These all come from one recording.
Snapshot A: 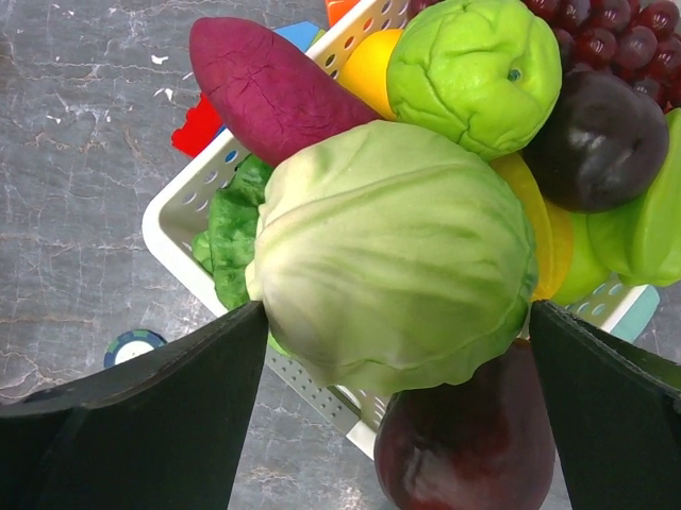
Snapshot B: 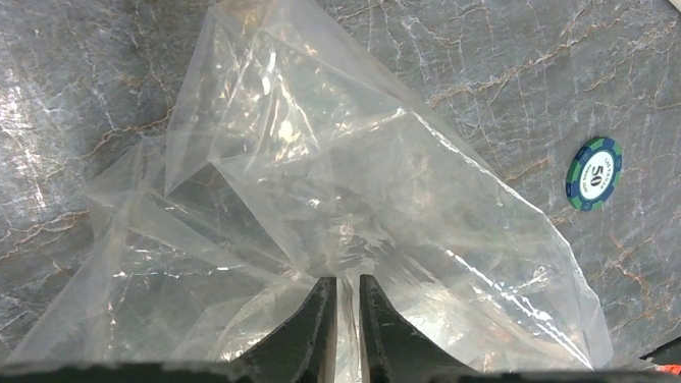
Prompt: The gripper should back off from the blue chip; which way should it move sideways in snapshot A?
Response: right

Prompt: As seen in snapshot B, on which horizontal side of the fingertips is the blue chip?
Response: right

